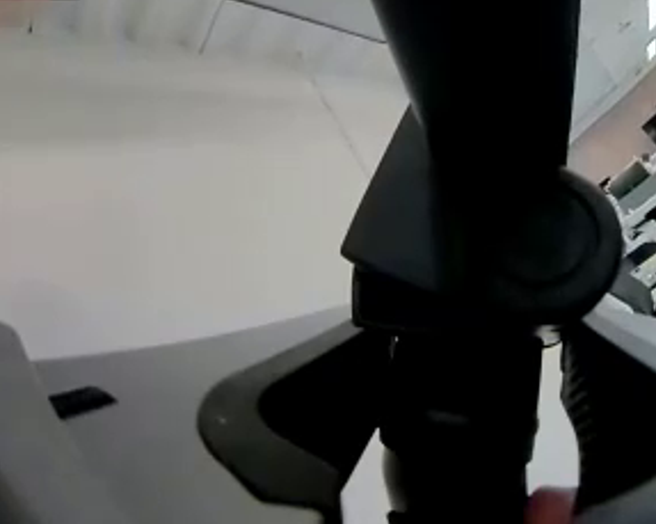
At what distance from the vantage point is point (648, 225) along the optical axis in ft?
10.931

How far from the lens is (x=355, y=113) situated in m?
1.839

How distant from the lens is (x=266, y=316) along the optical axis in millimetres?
1114

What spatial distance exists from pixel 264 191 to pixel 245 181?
7.2 cm

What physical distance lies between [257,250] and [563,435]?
1383 mm

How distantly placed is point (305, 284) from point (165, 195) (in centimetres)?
51.2

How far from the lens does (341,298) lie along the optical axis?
1250mm

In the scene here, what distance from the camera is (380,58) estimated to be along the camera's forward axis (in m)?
1.925

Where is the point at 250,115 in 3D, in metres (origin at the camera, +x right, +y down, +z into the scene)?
(-0.357, -0.584, 1.465)

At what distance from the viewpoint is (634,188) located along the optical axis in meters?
3.152

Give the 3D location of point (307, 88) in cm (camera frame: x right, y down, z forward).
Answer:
(-15.8, -87.7, 174.4)

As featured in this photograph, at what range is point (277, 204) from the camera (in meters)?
1.324

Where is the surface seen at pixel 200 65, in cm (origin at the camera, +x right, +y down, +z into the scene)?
(-62.4, -79.5, 145.8)

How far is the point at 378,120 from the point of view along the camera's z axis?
6.266 feet

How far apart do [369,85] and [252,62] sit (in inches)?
31.37

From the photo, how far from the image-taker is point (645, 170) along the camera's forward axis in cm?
298.9
